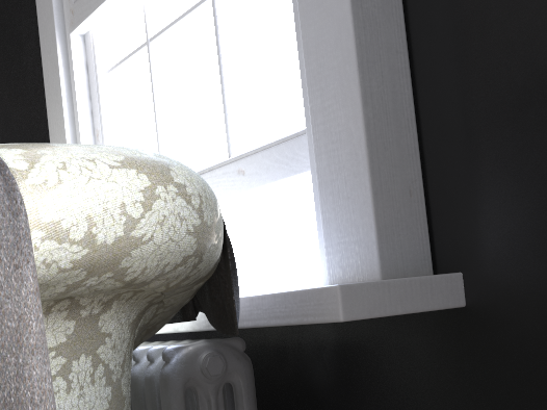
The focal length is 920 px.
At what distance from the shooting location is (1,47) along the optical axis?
434 centimetres

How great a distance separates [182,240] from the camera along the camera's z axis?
4.10 ft

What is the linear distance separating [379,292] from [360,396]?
0.48 m

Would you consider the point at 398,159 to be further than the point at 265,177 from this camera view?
No

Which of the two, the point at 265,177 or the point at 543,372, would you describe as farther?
the point at 265,177

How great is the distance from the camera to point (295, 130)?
2.22 m

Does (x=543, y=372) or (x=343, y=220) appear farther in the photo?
(x=343, y=220)

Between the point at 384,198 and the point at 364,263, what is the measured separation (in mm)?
134

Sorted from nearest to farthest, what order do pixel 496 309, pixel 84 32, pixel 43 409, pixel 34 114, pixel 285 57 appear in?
pixel 43 409, pixel 496 309, pixel 285 57, pixel 84 32, pixel 34 114

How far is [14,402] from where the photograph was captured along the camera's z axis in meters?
0.96

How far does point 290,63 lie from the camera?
2.23 metres

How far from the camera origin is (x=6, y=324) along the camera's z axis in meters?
0.98

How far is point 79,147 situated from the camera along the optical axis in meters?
1.17

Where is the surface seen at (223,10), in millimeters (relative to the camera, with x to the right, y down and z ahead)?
(-135, -513, 2493)

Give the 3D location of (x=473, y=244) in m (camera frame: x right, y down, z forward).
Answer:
(0.38, 0.08, 1.77)

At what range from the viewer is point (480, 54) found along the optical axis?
1746 mm

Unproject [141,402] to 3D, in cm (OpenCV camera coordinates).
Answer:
(-32, 48, 221)

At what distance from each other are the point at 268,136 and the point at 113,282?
1182mm

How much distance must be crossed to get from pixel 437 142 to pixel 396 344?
1.45 feet

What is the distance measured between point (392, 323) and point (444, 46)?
58 centimetres

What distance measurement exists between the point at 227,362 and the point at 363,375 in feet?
1.05

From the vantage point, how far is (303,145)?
2.14 m

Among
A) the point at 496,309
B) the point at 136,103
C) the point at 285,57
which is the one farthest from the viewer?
the point at 136,103
